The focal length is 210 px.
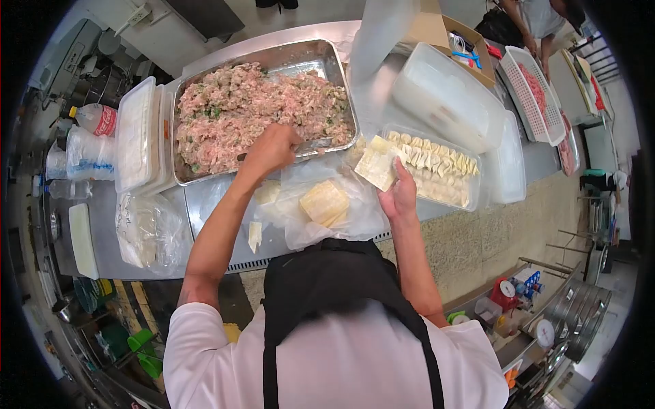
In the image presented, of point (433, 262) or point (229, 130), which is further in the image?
point (433, 262)

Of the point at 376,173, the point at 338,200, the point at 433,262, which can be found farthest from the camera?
the point at 433,262

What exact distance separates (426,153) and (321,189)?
0.27m

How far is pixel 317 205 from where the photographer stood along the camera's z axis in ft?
1.57

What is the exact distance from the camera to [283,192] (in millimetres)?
499

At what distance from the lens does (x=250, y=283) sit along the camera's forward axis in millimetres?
1438

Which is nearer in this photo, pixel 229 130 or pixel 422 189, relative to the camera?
pixel 229 130

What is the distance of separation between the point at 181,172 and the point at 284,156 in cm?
36.2

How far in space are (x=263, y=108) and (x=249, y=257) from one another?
15.01 inches

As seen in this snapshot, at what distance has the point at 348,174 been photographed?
0.50 meters

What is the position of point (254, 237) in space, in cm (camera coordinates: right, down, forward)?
(-18.8, 8.7, 51.6)

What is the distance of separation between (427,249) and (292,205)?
1.38m

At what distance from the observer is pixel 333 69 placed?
46.3 centimetres

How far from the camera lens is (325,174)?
508 millimetres

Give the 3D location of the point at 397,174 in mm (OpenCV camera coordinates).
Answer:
(130, -54, 369)

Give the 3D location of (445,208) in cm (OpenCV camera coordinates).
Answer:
(33.7, 1.3, 53.0)

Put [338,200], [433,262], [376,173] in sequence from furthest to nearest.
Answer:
[433,262] → [338,200] → [376,173]

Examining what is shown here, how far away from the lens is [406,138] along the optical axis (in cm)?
47.7

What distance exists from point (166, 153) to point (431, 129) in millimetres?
727

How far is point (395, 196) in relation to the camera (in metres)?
0.37

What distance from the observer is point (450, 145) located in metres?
0.48

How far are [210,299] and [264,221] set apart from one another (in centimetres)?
27.3
